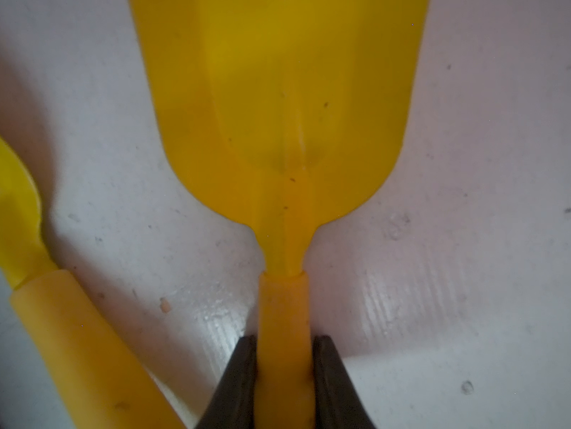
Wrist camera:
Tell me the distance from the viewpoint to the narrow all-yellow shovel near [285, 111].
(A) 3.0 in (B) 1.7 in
(A) 3.0 in
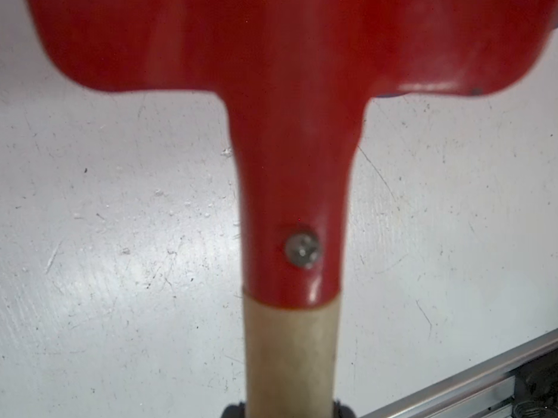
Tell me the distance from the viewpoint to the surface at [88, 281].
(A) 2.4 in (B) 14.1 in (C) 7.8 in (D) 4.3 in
(C) 7.8 in
